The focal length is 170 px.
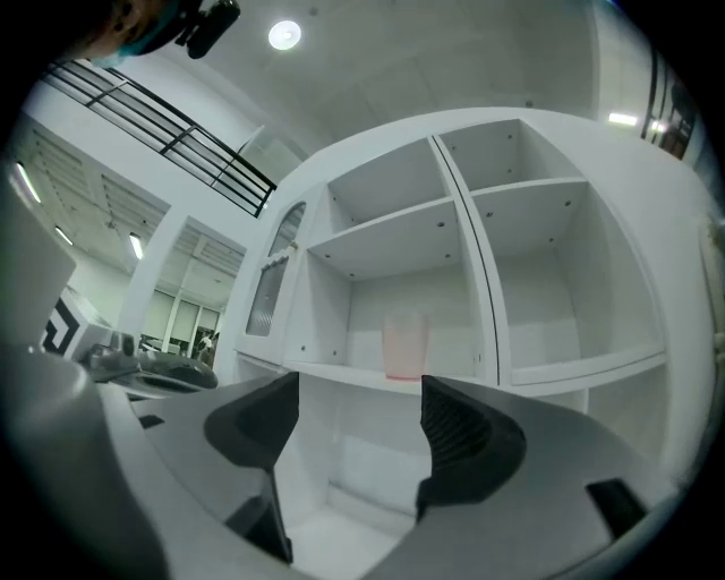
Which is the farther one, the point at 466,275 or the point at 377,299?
the point at 377,299

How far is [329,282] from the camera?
1.755ft

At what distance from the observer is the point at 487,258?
0.687 ft

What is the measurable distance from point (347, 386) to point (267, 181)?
2.963 meters

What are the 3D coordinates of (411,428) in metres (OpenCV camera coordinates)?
(0.136, 0.362, 0.373)

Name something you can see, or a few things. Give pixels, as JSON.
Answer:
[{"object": "cup", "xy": [404, 347]}]

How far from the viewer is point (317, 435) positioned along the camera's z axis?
1.301ft

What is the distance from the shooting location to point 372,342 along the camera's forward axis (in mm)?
523

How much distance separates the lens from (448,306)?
17.38 inches

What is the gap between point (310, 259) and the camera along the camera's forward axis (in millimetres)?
477

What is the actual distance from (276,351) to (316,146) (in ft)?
14.647

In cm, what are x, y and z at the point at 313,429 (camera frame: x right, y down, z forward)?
(-13.0, 38.0, 38.8)

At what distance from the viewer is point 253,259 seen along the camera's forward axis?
146.9 cm

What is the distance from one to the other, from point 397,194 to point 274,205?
180.6 centimetres

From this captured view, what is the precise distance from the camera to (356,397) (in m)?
0.487

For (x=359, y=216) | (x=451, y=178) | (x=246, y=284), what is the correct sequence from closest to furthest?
(x=451, y=178)
(x=359, y=216)
(x=246, y=284)

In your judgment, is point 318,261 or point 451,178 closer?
point 451,178

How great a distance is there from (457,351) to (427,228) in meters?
0.311
